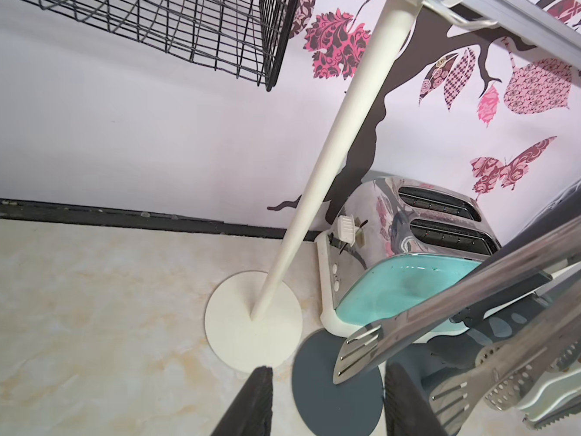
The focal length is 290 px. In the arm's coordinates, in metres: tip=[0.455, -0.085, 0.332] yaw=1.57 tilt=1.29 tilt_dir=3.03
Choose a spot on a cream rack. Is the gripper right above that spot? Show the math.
Cream rack: at (325, 171)
Going straight down, the gripper lands: below the image
Error right in the image ≈ 0.012 m
Error up in the image ≈ 0.157 m
Image right, in the arm's axes = (cos(yaw), sin(yaw)) = (cos(1.57), sin(1.57)) = (0.001, 1.000)
Image up, in the arm's axes = (-sin(yaw), cos(yaw)) = (-1.000, 0.001)
Move = error right * image right + error up * image up = 0.012 * (0.001, 1.000) + 0.157 * (-1.000, 0.001) = (-0.157, 0.012) m
Goal = tip + move = (0.455, -0.085) + (-0.157, 0.012) = (0.298, -0.073) m
Distance to move = sqrt((-0.157)^2 + 0.012^2) = 0.157 m
Lined up (within 0.02 m)? 0.157 >= 0.02, so no
